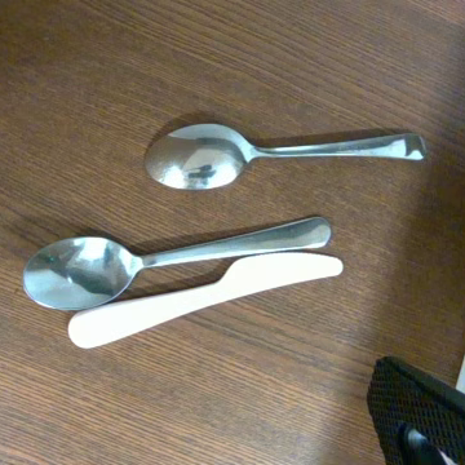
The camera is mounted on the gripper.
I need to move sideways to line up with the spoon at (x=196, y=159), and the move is 1.4 centimetres right.
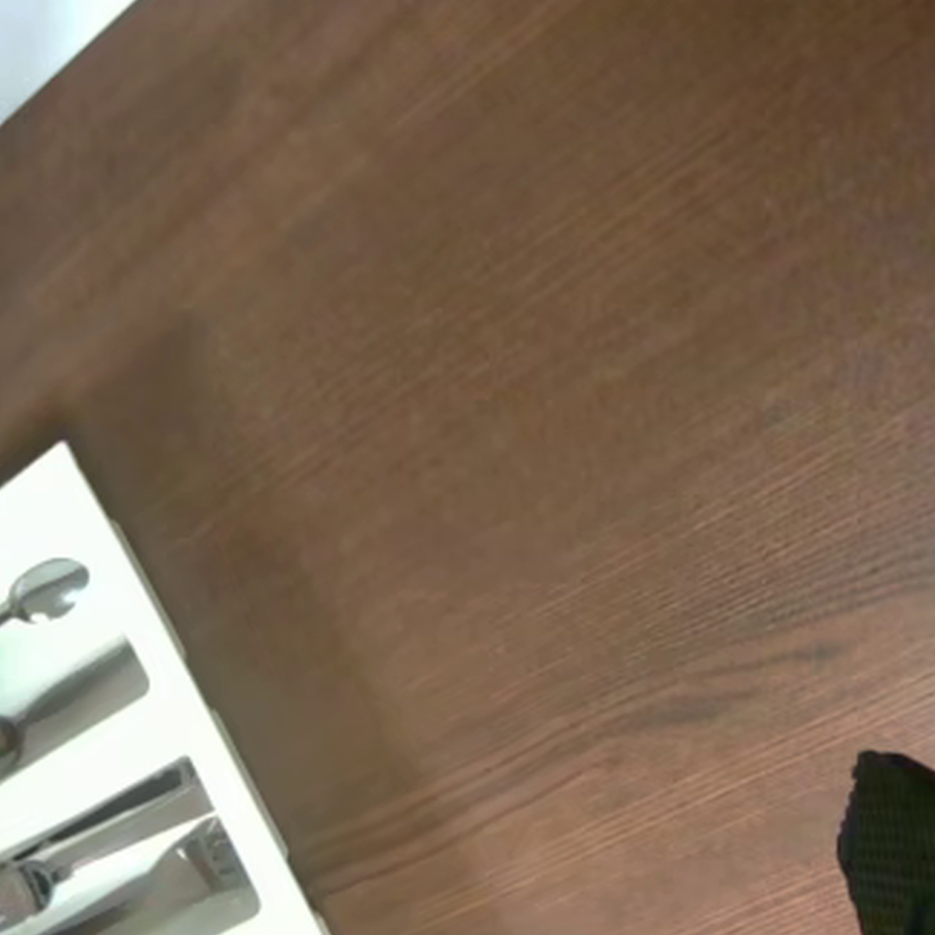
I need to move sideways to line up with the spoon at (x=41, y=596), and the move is 17.6 centimetres left.
